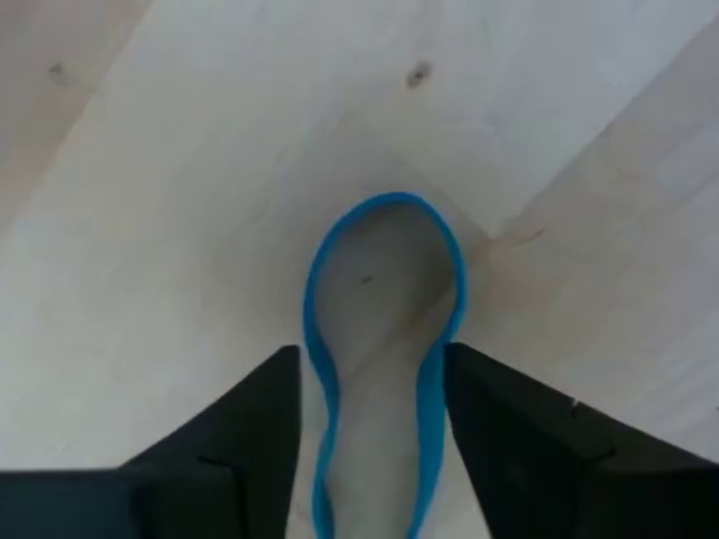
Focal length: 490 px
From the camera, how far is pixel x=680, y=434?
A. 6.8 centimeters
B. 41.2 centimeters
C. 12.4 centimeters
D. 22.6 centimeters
C.
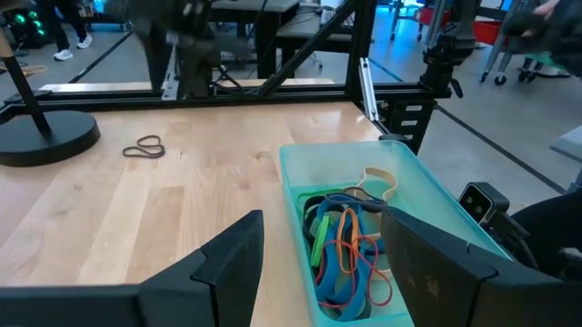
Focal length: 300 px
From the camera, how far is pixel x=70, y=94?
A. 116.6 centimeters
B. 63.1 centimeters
B.
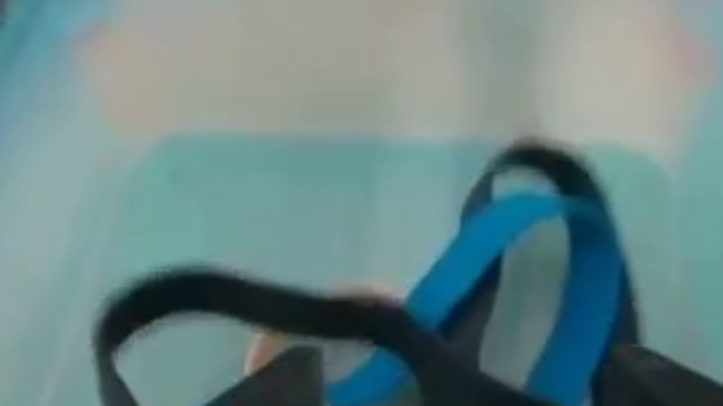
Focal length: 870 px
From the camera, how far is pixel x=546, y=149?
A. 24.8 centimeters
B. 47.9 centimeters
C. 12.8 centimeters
A.
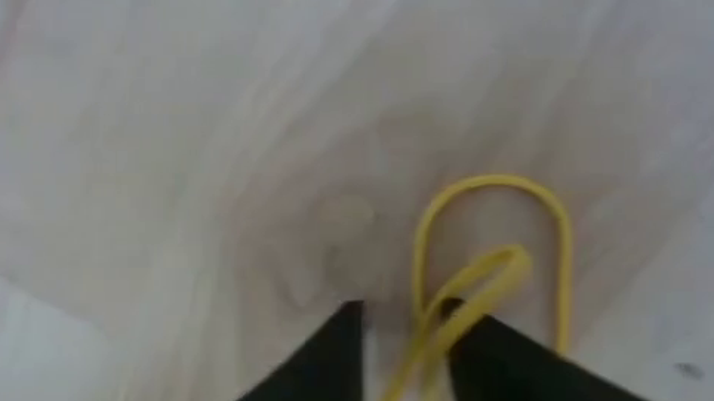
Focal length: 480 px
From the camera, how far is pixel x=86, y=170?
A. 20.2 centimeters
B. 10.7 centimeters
B.
